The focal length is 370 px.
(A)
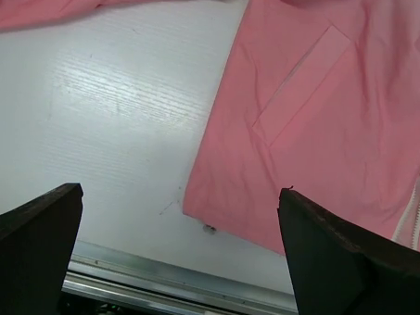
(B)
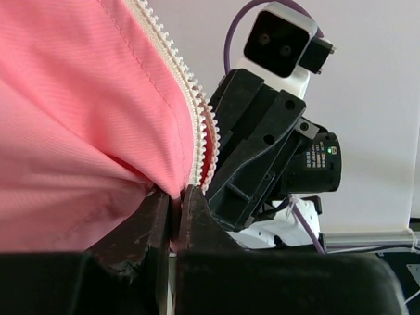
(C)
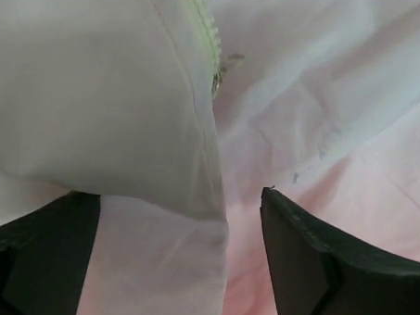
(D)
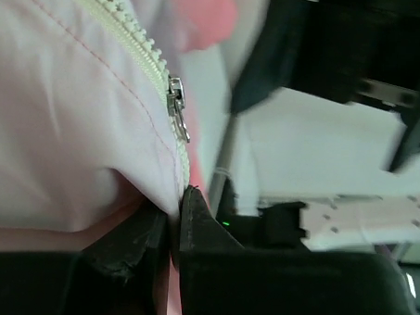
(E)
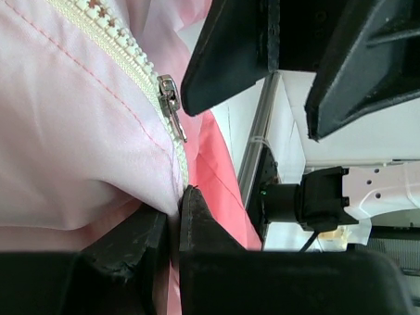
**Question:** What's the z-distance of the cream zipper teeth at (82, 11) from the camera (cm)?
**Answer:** 10.0

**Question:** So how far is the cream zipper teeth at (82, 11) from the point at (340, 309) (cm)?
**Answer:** 9.9

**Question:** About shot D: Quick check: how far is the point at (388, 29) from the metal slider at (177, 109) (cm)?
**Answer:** 12.9

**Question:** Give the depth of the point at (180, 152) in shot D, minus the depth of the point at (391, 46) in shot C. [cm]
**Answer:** -3.1

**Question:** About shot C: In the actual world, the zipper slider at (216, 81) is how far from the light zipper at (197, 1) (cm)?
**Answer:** 3.1

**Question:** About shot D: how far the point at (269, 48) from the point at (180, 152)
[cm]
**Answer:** 7.6

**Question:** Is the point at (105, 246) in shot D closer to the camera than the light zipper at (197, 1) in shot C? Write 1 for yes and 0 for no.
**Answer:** 1

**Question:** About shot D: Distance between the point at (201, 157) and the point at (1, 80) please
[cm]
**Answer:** 48.8

